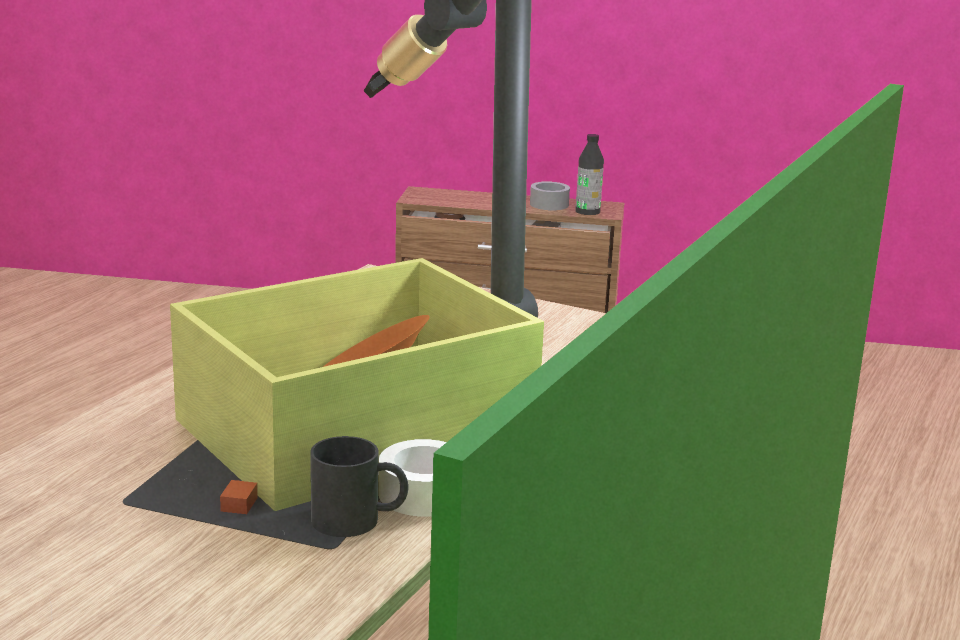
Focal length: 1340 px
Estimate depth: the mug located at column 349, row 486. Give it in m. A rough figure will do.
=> 1.5
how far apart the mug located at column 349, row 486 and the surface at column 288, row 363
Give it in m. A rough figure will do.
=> 0.4
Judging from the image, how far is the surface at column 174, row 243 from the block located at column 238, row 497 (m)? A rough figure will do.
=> 3.2
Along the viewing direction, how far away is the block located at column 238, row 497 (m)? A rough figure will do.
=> 1.6
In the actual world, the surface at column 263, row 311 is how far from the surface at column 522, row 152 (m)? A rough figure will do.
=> 0.4
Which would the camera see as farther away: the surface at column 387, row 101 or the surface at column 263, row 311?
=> surface at column 387, row 101
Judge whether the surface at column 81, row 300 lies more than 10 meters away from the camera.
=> No.
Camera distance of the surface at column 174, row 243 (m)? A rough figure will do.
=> 4.7
